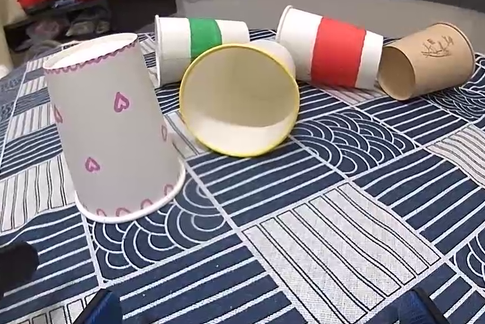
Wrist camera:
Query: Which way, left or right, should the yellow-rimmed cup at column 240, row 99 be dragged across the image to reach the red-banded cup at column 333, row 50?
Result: right
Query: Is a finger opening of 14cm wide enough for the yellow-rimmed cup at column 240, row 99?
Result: yes
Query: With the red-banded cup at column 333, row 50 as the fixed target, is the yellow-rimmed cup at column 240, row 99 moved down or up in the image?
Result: up
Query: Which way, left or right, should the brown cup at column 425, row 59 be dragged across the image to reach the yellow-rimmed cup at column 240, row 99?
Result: left
